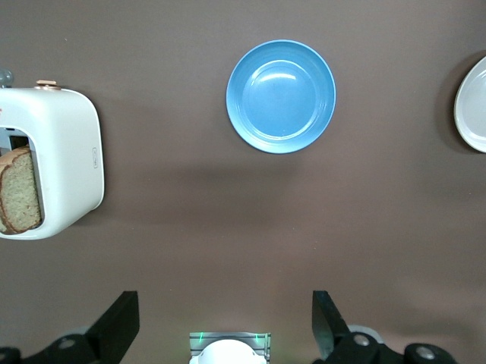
Prompt: If the items were numbered upward starting from the bottom of the picture, which of the white toaster near (48, 117) or the bread slice near (19, 199) gets the smaller number?
Response: the bread slice

Prompt: If y counts upward from the bottom of the image, does min(y of the white toaster near (48, 117), y of the bread slice near (19, 199)) equal the y of the white toaster near (48, 117)?
Response: no

Prompt: Poking the white toaster near (48, 117) so it moves away from the image's vertical centre line: left or right side?
Response: right

